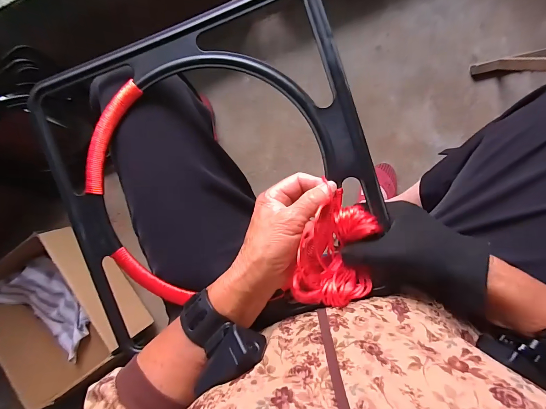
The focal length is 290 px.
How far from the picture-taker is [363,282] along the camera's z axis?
28.6 centimetres

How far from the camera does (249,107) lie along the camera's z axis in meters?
0.815

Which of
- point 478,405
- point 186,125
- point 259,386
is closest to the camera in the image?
point 478,405

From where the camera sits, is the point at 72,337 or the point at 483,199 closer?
the point at 483,199

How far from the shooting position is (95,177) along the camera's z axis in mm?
313

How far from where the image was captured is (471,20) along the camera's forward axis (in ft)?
2.499

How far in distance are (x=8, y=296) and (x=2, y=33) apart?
700 mm

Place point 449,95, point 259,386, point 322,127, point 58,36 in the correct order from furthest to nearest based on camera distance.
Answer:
point 449,95 → point 58,36 → point 322,127 → point 259,386

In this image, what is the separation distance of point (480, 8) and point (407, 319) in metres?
0.922

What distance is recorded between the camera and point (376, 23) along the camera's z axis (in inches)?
31.26

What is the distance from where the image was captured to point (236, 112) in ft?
2.689

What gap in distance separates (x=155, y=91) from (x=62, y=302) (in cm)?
83.7

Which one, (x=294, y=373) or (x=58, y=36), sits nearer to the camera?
(x=294, y=373)

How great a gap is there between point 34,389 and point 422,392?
3.191 feet

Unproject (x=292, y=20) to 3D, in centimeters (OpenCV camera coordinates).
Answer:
(5.5, -51.0, 79.2)

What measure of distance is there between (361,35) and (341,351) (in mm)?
843

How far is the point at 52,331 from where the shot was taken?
33.71 inches

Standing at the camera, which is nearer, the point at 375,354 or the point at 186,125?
the point at 375,354

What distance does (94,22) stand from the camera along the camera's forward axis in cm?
64.6

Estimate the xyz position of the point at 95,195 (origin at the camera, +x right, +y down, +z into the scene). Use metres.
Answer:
(-0.196, -0.010, 0.315)

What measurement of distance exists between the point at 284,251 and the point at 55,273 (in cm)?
87.4

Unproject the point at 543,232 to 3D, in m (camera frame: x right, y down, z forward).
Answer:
(0.294, 0.030, 0.310)

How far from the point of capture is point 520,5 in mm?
745
